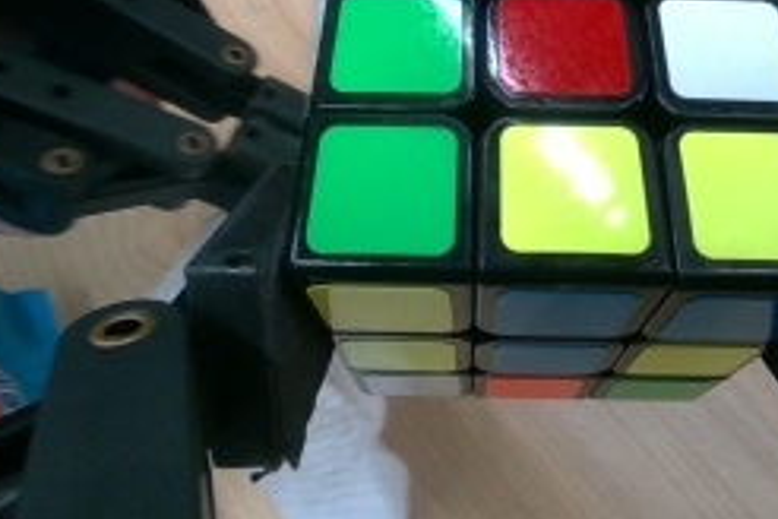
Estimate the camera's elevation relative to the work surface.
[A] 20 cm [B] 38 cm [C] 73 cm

[A]

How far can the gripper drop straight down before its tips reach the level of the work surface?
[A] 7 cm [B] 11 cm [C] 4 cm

[B]

